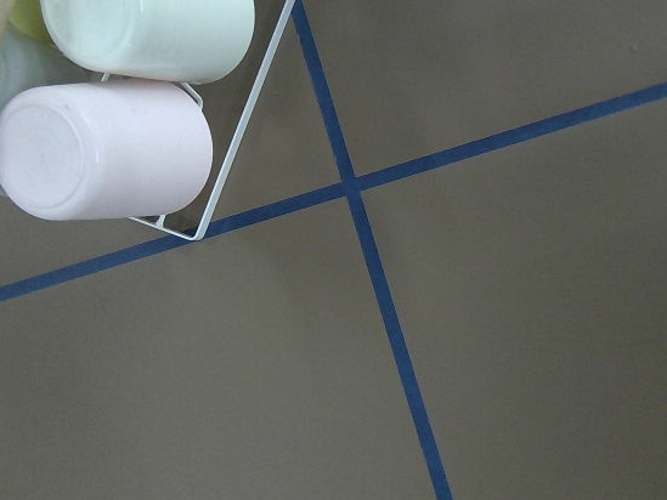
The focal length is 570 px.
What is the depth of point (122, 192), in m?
0.26
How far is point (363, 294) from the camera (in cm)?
38.4
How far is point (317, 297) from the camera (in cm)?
38.7
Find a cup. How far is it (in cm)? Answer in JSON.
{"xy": [122, 147], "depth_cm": 25.1}
